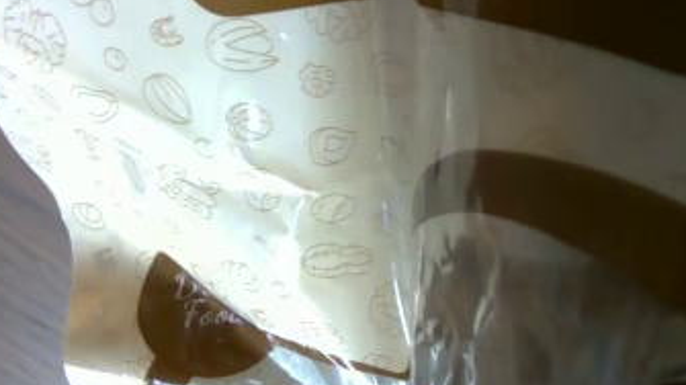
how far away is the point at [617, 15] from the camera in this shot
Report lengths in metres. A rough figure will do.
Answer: 0.07 metres
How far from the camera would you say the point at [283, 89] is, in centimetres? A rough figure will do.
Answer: 8 centimetres
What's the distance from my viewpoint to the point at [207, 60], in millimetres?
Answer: 86 millimetres
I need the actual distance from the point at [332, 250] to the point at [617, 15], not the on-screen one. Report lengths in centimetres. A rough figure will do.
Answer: 5 centimetres
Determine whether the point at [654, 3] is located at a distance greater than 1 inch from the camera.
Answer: yes
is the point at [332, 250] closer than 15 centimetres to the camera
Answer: yes
